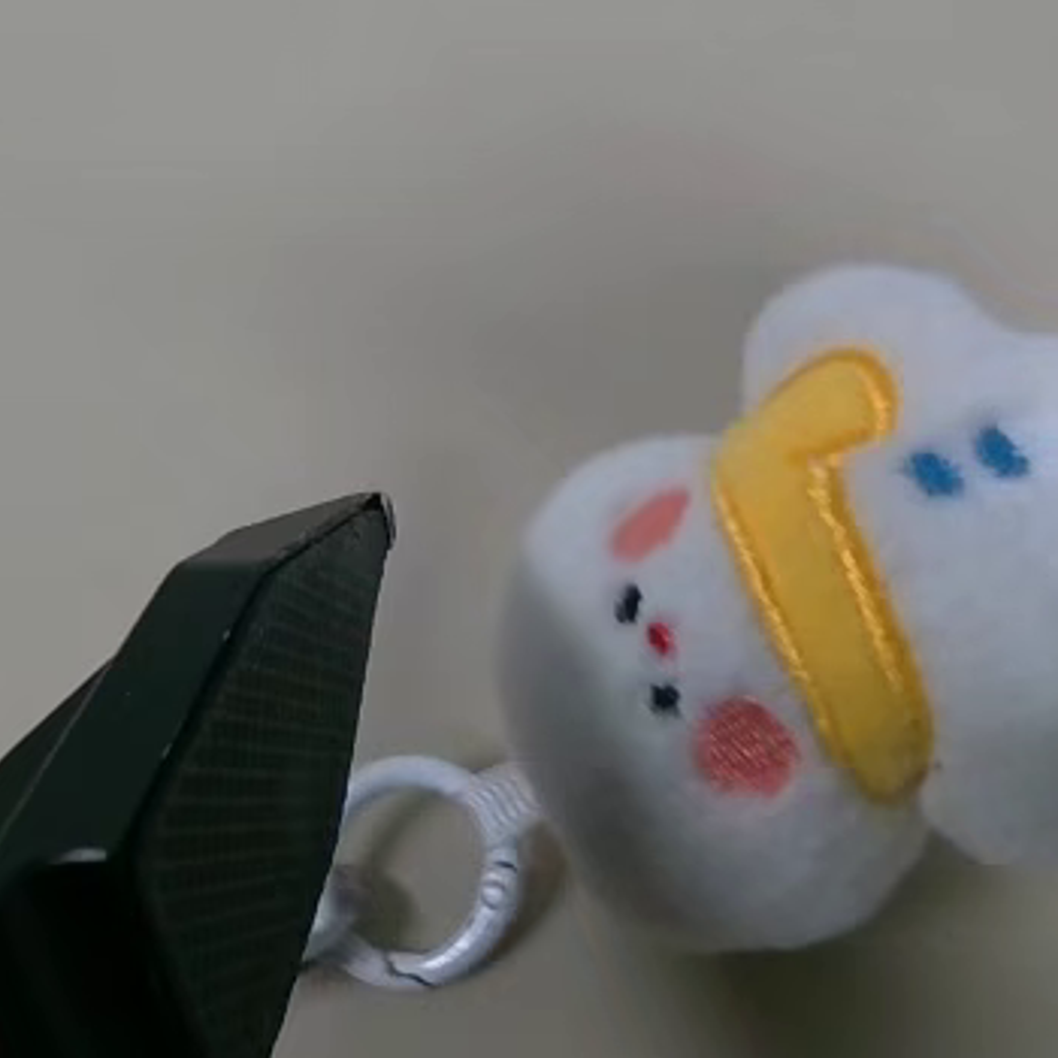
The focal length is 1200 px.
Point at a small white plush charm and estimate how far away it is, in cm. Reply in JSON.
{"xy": [856, 597], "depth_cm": 9.0}
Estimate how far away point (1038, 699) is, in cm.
8.9
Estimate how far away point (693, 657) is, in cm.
9.4
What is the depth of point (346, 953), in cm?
10.9
